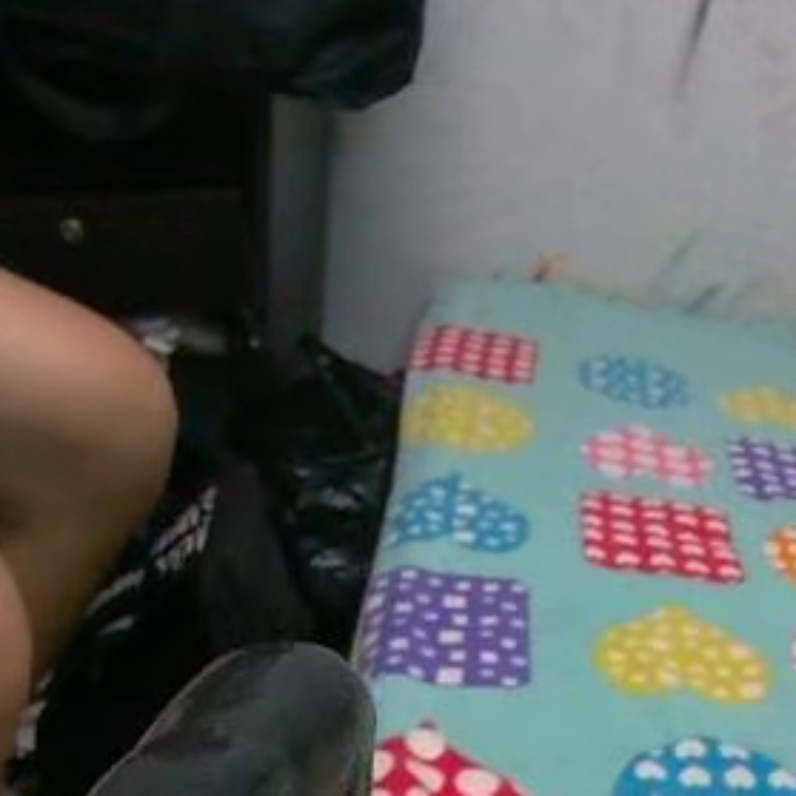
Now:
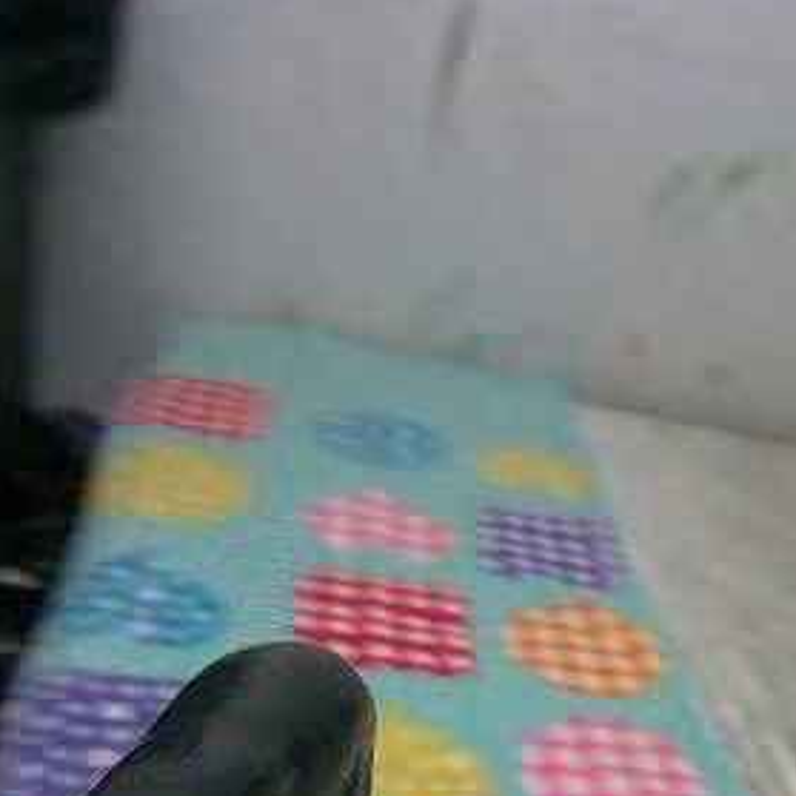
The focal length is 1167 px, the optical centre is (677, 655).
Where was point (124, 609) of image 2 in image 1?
[446, 521]
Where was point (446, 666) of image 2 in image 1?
[718, 574]
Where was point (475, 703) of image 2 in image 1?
[747, 605]
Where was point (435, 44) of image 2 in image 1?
[682, 13]
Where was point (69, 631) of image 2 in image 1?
[407, 539]
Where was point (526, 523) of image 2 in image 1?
[773, 455]
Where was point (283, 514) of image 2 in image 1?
[564, 446]
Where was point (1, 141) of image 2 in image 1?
[317, 124]
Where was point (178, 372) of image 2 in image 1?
[458, 324]
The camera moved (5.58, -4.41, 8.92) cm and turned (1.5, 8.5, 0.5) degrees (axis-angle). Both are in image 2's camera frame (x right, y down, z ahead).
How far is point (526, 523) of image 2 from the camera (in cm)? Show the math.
In image 1: (773, 455)
Lens distortion: small
With the camera's turn undone = (773, 455) rotated by (-1.5, -8.5, -0.5) degrees = (598, 486)
Shift in x = 598 - 526 = 72 px
Pixels from centre = 598 - 677 = -79 px
Depth = (focal length * move right - pixels from centre * move ahead) / shift = (1167 * 5.58 - (-79) * 8.92) / 72 = (6511.86 - (-704.68)) / 72 = 7216.54 / 72 = 100.2 cm
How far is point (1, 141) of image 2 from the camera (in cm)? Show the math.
In image 1: (317, 124)
Lens distortion: too large to triangulate
Depth by eye: about 95.6 cm
